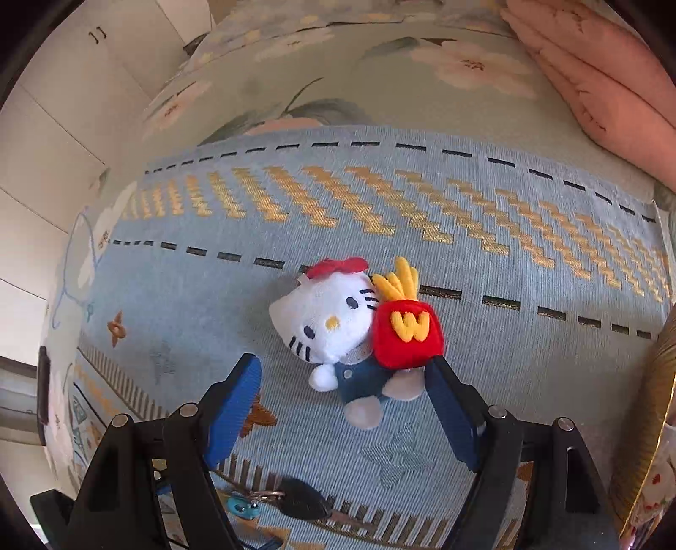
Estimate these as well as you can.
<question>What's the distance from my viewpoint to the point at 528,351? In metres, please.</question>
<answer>The depth is 0.117 m.</answer>
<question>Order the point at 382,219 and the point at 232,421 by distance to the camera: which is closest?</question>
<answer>That's the point at 232,421.</answer>
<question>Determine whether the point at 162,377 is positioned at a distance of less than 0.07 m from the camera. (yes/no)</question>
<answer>no</answer>
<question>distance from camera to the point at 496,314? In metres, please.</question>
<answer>Approximately 0.128 m.</answer>
